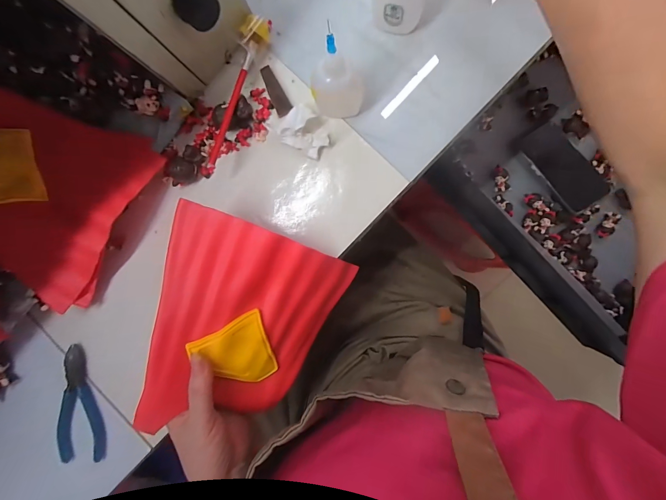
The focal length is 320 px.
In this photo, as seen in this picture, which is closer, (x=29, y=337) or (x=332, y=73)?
(x=332, y=73)

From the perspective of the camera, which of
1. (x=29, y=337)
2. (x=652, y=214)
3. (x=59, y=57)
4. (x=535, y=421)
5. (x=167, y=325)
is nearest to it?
(x=535, y=421)

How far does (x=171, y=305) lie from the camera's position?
10.70 inches

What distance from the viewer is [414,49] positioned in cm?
30.6

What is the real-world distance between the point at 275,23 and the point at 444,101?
0.187 m

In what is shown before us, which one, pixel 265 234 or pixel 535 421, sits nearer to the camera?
pixel 535 421

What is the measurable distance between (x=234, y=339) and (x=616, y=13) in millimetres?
362

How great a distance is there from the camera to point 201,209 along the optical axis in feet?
0.902

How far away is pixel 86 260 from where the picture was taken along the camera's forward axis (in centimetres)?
31.1

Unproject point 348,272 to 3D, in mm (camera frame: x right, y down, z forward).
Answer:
(17, 24, 344)

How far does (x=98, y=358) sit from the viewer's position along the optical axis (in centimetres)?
35.5

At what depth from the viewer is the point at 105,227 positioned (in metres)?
0.299

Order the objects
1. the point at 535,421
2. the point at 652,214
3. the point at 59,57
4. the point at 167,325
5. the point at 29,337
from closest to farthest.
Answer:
the point at 535,421
the point at 652,214
the point at 167,325
the point at 59,57
the point at 29,337

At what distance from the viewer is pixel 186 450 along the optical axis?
278 mm

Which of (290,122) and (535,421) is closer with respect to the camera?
(535,421)

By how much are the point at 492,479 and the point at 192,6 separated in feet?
1.198

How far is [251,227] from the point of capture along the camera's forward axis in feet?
0.916

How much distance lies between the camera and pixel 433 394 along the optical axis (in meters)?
0.215

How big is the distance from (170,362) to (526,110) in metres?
0.659

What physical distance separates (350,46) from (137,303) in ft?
1.165

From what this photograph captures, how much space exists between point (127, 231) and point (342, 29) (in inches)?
12.02

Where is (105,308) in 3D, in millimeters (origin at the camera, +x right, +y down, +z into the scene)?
(-251, 64, 353)

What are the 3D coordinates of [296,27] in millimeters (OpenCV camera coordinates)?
(-37, -225, 323)
